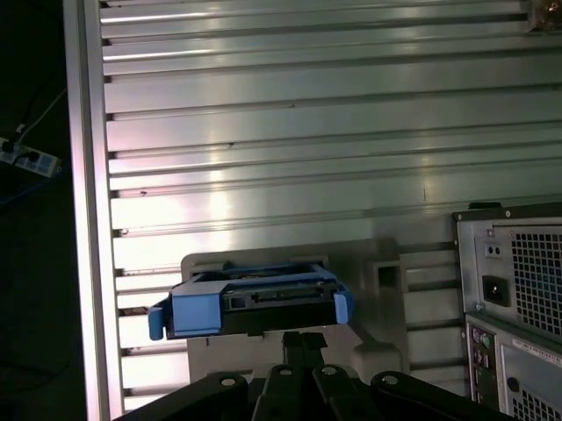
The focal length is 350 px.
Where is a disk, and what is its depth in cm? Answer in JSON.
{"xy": [255, 303], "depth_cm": 19.8}
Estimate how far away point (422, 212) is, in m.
0.362
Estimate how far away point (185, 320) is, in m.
0.192
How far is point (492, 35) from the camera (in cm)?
37.3
